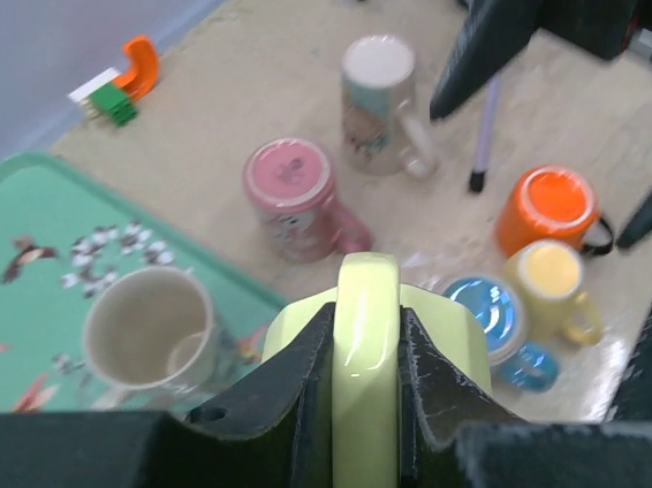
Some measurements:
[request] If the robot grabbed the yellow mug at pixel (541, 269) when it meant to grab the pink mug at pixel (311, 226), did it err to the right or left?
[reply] right
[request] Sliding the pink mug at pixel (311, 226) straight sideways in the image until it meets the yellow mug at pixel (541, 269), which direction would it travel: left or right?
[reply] right
